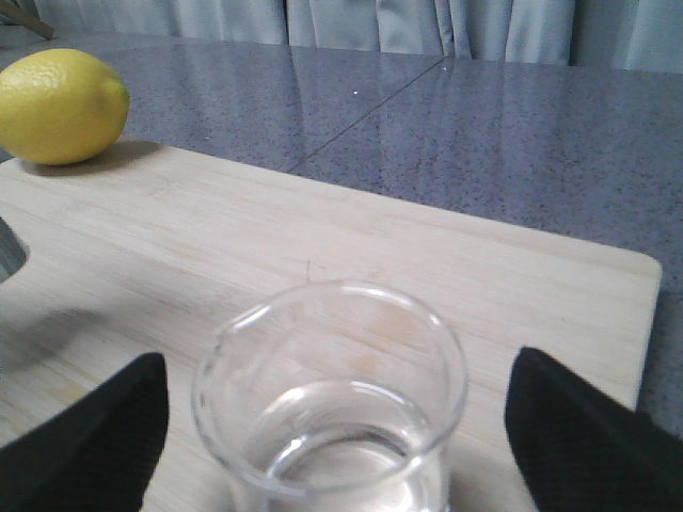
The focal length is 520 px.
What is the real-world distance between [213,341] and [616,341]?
136 millimetres

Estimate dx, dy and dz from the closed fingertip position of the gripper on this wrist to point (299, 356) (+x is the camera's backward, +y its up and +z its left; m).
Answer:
(-0.015, 0.003, 0.012)

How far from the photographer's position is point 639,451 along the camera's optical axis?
0.075 m

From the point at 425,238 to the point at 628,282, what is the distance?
3.17 inches

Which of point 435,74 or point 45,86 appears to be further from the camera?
point 435,74

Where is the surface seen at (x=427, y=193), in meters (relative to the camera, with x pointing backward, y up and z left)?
(-0.306, 0.030, -0.048)

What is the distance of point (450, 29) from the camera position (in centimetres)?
53.8

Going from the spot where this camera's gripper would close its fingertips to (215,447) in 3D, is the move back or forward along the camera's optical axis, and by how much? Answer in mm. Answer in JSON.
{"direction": "back", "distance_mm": 19}

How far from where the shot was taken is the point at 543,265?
0.210 metres

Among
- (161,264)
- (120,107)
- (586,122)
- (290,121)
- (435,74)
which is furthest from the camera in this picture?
(435,74)

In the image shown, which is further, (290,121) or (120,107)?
(290,121)

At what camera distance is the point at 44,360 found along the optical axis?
0.185 m

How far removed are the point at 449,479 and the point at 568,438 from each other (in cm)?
5.3

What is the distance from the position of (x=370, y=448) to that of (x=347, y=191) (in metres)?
0.160

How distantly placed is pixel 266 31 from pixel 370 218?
0.489m

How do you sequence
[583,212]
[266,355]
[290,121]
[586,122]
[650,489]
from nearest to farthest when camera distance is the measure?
[650,489]
[266,355]
[583,212]
[586,122]
[290,121]

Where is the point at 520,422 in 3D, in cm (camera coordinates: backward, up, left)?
(-11.3, -3.8, -3.7)

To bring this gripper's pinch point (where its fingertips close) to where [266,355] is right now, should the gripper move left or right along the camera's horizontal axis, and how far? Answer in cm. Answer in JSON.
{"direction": "left", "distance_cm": 1.9}

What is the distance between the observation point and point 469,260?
21.6cm

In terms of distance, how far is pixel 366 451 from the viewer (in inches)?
5.52

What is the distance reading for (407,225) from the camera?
24.4 centimetres

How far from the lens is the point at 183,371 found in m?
0.176

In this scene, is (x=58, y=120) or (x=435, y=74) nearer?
(x=58, y=120)

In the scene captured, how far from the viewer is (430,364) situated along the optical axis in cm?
16.3

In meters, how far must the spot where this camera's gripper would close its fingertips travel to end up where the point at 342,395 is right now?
0.030

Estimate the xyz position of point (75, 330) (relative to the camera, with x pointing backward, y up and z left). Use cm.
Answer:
(-19.8, -3.2, 10.1)

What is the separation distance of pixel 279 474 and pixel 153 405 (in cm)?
4.5
